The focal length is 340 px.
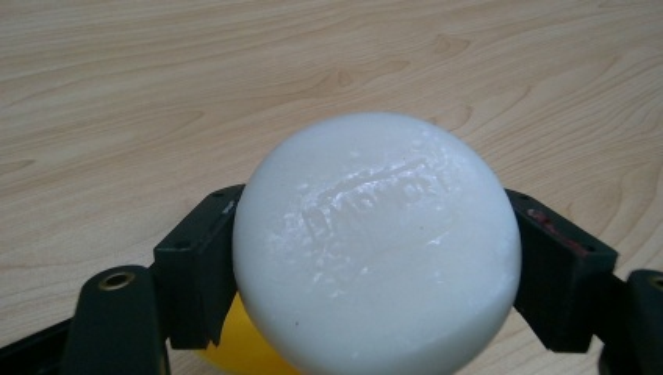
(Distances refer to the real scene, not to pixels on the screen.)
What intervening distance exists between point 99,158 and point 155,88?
6.1 centimetres

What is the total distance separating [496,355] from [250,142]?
0.610 feet

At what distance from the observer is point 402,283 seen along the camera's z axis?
6.8cm

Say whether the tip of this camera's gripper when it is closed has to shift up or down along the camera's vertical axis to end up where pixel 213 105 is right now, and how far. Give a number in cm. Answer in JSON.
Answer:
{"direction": "up", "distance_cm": 6.3}

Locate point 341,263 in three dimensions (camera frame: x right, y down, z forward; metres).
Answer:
(0.002, 0.015, 0.069)

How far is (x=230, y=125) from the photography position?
0.729 ft

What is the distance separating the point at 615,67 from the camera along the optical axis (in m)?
0.303

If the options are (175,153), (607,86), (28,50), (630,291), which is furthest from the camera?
(607,86)

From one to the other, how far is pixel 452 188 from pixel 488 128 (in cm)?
20.0

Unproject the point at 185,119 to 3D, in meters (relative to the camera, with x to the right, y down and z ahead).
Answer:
(-0.095, -0.044, 0.220)

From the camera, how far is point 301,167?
0.079m

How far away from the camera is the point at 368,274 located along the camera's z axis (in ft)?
0.225

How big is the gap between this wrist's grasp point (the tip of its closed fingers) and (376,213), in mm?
41

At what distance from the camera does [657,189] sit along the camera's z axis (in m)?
0.244

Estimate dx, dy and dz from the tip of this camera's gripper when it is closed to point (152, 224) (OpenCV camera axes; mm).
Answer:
(-108, 13, 73)

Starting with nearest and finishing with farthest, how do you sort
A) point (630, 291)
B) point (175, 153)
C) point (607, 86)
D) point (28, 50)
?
1. point (630, 291)
2. point (175, 153)
3. point (28, 50)
4. point (607, 86)

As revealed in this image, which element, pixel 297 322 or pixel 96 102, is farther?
pixel 96 102

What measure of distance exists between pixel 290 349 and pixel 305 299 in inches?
0.41

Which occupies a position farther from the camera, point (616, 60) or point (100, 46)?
point (616, 60)

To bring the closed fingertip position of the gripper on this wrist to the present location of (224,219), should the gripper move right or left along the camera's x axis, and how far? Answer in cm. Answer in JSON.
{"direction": "left", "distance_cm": 3.5}

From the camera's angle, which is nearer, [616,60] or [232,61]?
[232,61]

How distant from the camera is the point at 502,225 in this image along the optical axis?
0.074 metres

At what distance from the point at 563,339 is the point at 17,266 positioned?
22.7 cm

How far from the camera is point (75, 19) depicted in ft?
0.810

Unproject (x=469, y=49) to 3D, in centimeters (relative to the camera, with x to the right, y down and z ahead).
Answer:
(11.8, -11.9, 28.9)

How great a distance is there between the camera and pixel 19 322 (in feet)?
0.517

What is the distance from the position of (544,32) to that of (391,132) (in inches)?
12.79
